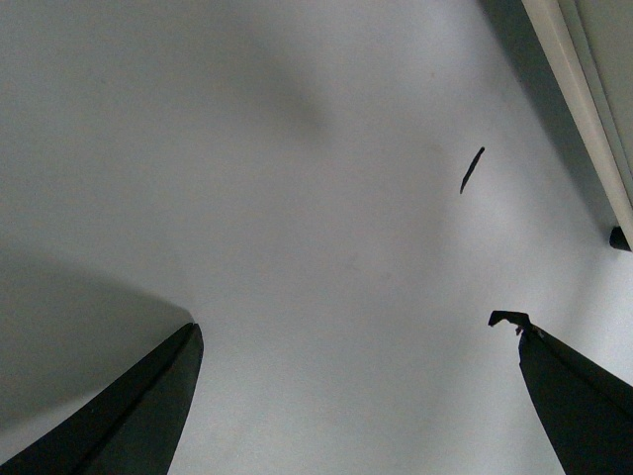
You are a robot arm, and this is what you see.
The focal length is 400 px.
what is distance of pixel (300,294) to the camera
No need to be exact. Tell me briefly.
5 inches from the camera.
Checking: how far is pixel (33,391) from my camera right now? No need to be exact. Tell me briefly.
Around 3 inches.
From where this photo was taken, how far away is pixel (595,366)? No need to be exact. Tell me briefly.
Depth: 3 inches.
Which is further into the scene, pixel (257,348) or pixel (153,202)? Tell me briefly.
Pixel (257,348), I'd say.
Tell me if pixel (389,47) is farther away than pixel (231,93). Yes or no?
yes
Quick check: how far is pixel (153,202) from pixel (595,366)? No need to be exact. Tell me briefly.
Estimated: 4 inches.
